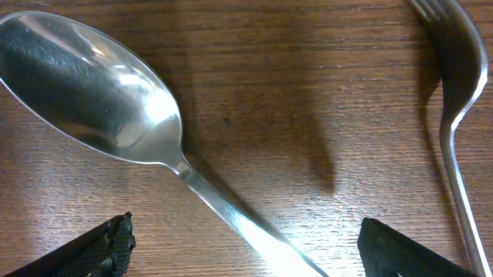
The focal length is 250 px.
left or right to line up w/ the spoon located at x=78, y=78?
Left, that's it.
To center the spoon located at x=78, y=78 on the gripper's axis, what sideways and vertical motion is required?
Go 61 mm to the left and 53 mm up.
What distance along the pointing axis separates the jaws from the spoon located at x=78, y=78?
Estimated 20 mm.
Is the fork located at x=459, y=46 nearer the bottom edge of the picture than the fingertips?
No.
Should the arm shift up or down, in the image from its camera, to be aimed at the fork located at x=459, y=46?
That's a move up.
